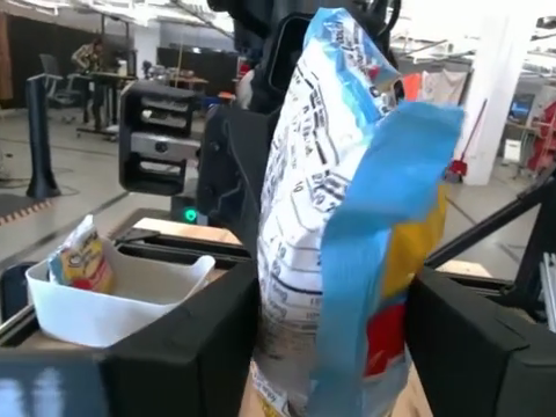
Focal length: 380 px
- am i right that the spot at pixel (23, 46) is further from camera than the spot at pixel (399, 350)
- yep
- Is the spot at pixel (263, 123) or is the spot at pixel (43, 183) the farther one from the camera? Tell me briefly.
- I'd go with the spot at pixel (43, 183).
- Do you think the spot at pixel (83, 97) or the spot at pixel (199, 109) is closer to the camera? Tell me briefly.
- The spot at pixel (199, 109) is closer to the camera.
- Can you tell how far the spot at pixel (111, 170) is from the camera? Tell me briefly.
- It's roughly 14.2 feet from the lens.
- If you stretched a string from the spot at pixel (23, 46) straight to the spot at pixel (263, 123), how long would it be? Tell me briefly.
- Close to 20.4 feet.
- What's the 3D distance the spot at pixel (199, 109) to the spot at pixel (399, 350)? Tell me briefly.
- 0.5 feet
